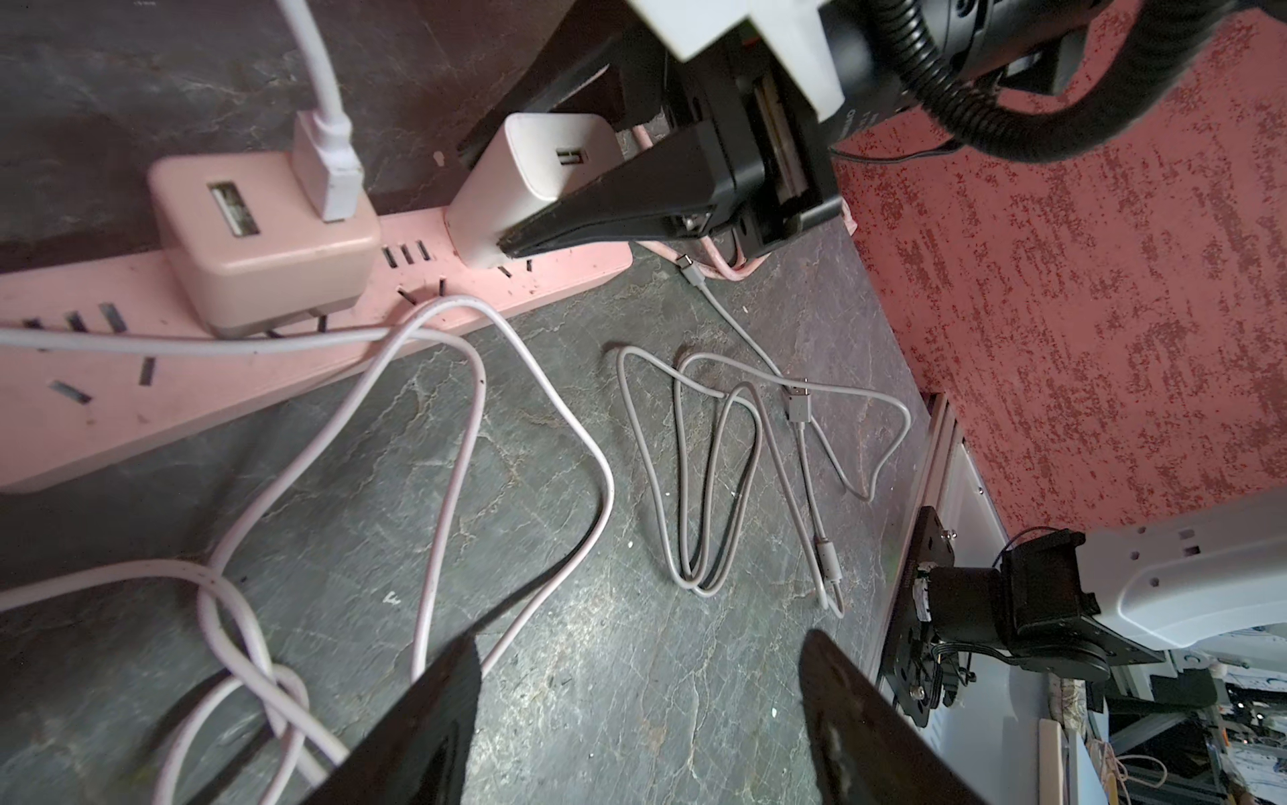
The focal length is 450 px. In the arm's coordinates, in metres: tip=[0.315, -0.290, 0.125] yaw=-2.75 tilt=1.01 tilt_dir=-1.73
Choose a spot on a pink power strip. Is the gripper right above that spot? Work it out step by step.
Pink power strip: at (141, 392)
Going straight down, the gripper lands at: (455, 615)
Offset right in the image ~ -0.097 m
Offset up in the image ~ 0.056 m
Image right, in the arm's axes = (cos(yaw), sin(yaw)) = (cos(-2.75), sin(-2.75)) = (-0.924, -0.382)
Image up, in the arm's axes = (-sin(yaw), cos(yaw)) = (0.382, -0.924)
Move = offset right * image right + offset up * image up = -0.097 * (-0.924, -0.382) + 0.056 * (0.382, -0.924) = (0.111, -0.015) m
New position = tip + move = (0.315, -0.290) + (0.111, -0.015) = (0.426, -0.305) m
Distance to move = sqrt(0.111**2 + (-0.015)**2) = 0.112 m
Lined up (within 0.02 m)? 0.112 >= 0.02, so no
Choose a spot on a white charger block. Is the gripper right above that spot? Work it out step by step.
White charger block: at (547, 152)
Going straight down, the gripper lands at: (455, 615)
Offset right in the image ~ -0.018 m, after correcting for the viewing angle (in raw pixels, the point is right of the landing spot)
Offset up in the image ~ 0.134 m
Image right, in the arm's axes = (cos(yaw), sin(yaw)) = (cos(-2.75), sin(-2.75)) = (-0.924, -0.382)
Image up, in the arm's axes = (-sin(yaw), cos(yaw)) = (0.382, -0.924)
Move = offset right * image right + offset up * image up = -0.018 * (-0.924, -0.382) + 0.134 * (0.382, -0.924) = (0.068, -0.117) m
New position = tip + move = (0.315, -0.290) + (0.068, -0.117) = (0.383, -0.407) m
Distance to move = sqrt(0.068**2 + (-0.117)**2) = 0.135 m
Lined up (within 0.02 m)? 0.135 >= 0.02, so no
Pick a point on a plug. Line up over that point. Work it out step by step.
Plug: at (270, 266)
Going straight down, the gripper lands at: (455, 615)
Offset right in the image ~ -0.076 m
Offset up in the image ~ 0.078 m
Image right, in the arm's axes = (cos(yaw), sin(yaw)) = (cos(-2.75), sin(-2.75)) = (-0.924, -0.382)
Image up, in the arm's axes = (-sin(yaw), cos(yaw)) = (0.382, -0.924)
Move = offset right * image right + offset up * image up = -0.076 * (-0.924, -0.382) + 0.078 * (0.382, -0.924) = (0.100, -0.043) m
New position = tip + move = (0.315, -0.290) + (0.100, -0.043) = (0.415, -0.333) m
Distance to move = sqrt(0.100**2 + (-0.043)**2) = 0.109 m
Lined up before moving (within 0.02 m)? 0.109 >= 0.02, so no
